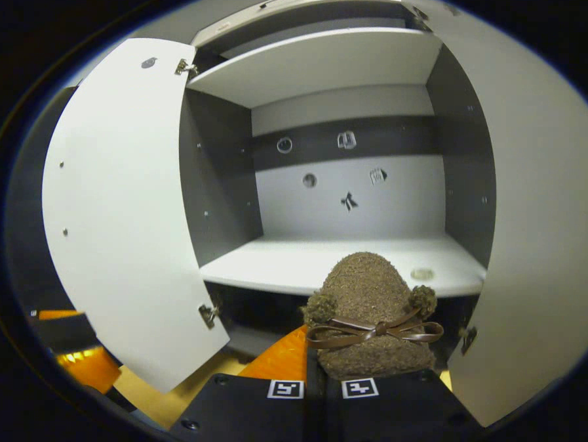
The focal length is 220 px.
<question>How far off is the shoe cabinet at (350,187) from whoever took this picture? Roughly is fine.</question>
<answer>Approx. 0.49 m</answer>
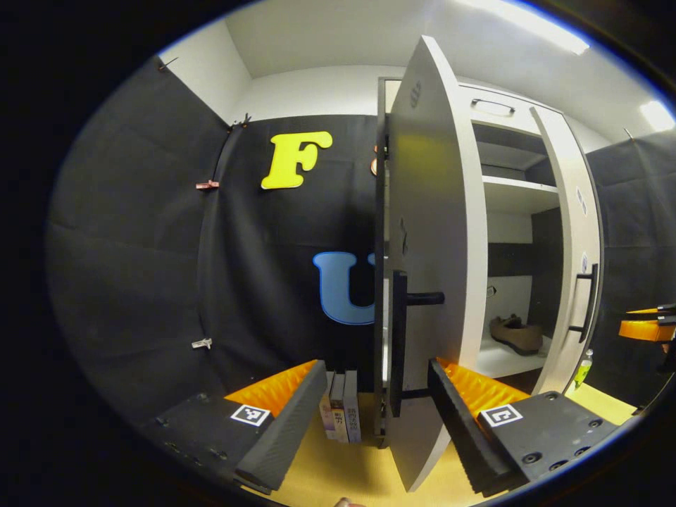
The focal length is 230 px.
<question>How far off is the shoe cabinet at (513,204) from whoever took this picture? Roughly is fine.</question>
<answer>Approx. 0.48 m</answer>
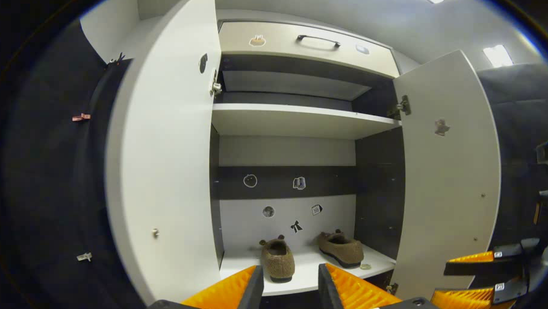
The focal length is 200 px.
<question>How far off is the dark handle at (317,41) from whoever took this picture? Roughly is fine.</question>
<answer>Approx. 0.45 m</answer>
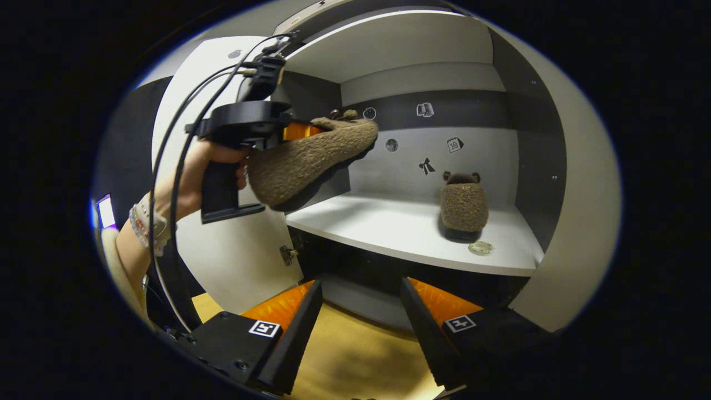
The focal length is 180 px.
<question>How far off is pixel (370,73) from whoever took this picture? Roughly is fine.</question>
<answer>Approx. 0.41 m</answer>
